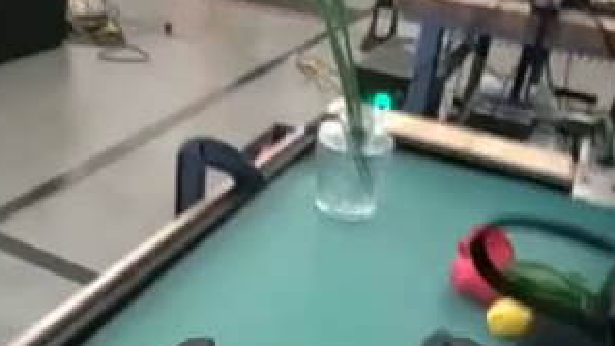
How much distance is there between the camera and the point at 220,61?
380.3cm

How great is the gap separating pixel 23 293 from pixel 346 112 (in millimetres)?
1503

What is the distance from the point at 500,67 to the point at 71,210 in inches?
69.12

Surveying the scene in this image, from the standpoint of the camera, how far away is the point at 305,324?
502 millimetres

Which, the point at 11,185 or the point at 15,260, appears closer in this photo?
the point at 15,260

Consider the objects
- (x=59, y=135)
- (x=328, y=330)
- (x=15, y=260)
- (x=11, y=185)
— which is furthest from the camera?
(x=59, y=135)

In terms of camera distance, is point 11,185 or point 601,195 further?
point 11,185

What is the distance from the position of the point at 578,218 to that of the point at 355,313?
28.9cm

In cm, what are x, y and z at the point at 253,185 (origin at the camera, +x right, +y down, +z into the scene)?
(-5.4, 1.4, 66.4)

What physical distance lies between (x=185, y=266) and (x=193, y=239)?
34 mm

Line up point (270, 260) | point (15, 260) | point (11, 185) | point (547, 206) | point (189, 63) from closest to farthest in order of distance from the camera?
point (270, 260) → point (547, 206) → point (15, 260) → point (11, 185) → point (189, 63)

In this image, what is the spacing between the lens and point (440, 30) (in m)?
1.747

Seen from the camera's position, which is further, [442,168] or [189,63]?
[189,63]

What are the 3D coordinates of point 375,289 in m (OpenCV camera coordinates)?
(0.056, 0.096, 0.550)

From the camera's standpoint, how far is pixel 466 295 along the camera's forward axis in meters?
0.552

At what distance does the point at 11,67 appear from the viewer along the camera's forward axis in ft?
11.132

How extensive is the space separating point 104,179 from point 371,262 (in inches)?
80.99

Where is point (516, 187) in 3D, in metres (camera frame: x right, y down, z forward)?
(0.225, 0.018, 0.739)

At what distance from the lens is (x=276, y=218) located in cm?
63.5

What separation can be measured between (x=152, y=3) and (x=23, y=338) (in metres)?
4.517

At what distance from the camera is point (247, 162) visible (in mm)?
661

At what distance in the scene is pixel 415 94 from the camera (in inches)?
71.31

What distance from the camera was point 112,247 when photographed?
2.071 m
